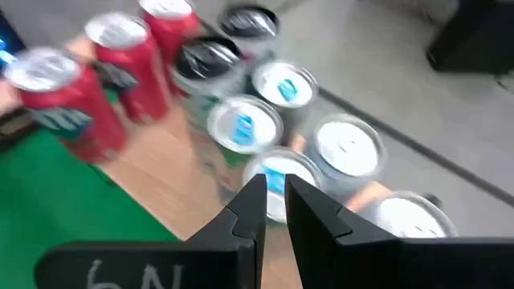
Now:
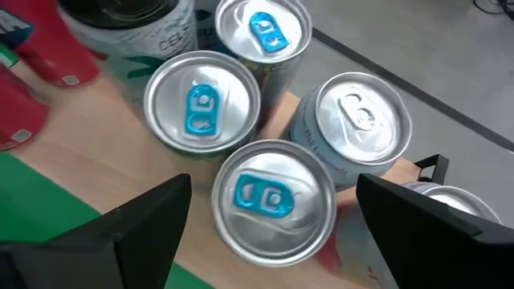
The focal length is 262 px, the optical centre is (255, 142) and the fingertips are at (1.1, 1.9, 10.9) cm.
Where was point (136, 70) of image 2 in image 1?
[207, 104]
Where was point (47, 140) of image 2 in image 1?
[124, 160]
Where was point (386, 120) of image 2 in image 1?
[367, 147]
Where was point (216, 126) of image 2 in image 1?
[251, 139]
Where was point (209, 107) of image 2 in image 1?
[248, 128]
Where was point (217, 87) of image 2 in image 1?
[254, 117]
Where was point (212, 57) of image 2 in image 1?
[253, 100]
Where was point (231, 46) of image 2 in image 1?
[265, 96]
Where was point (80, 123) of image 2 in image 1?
[146, 149]
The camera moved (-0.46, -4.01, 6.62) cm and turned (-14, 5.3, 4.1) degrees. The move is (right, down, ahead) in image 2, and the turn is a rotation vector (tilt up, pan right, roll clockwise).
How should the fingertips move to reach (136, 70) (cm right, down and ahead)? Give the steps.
Match in image 1: (207, 104)
Lens distortion: small
Without the rotation = (207, 104) rotated by (14, -5.3, -4.1) degrees = (172, 38)
Disparity in x = 172 - 136 = 36 px
Pixels from centre = 172 - 255 = -83 px
Depth = (focal length * move right - pixels from centre * move ahead) / disparity = (262 * (-0.46) - (-83) * 6.62) / 36 = (-120.52 - (-549.46)) / 36 = 428.94 / 36 = 11.9 cm
Right of the camera = (x - centre x) * depth / focal length = (136 - 255) * 11.9 / 262 = -5.4 cm
Down from the camera = (y - centre y) * depth / focal length = (70 - 142) * 11.9 / 262 = -3.3 cm
Offset = (right, down, depth) - fingertips = (-5.4, -3.3, 11.9) - (1.1, 1.9, 10.9) = (-6.5, -5.2, 1.0) cm
Between the fingers? no
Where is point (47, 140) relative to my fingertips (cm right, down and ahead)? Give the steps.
Match in image 1: (124, 160)
Lens distortion: small
Without the rotation = (124, 160) rotated by (14, -5.3, -4.1) degrees = (90, 106)
Disparity in x = 90 - 47 = 43 px
Pixels from centre = 90 - 255 = -165 px
Depth = (focal length * move right - pixels from centre * move ahead) / disparity = (262 * (-0.46) - (-165) * 6.62) / 43 = (-120.52 - (-1092.3)) / 43 = 971.78 / 43 = 22.6 cm
Right of the camera ≈ -18.3 cm
Down from the camera ≈ -0.2 cm
Offset = (right, down, depth) - fingertips = (-18.3, -0.2, 22.6) - (1.1, 1.9, 10.9) = (-19.4, -2.1, 11.7) cm
Between the fingers? no
